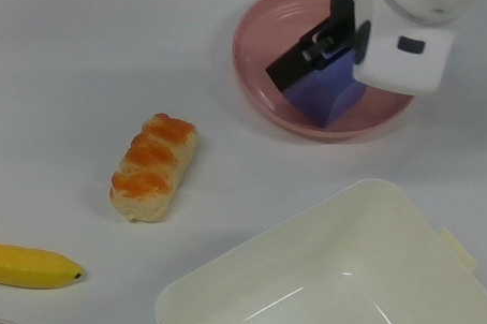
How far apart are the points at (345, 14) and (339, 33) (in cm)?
2.4
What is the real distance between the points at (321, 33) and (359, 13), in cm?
8.5
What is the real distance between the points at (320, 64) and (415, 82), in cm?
13.8
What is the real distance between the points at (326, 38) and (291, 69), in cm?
3.9
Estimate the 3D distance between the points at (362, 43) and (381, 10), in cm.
2.9
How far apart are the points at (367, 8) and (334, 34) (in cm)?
8.3
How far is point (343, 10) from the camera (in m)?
0.78
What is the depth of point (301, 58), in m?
0.82
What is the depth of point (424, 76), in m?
0.73
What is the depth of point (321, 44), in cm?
82.0
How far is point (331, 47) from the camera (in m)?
0.82
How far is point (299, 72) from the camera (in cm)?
82.7
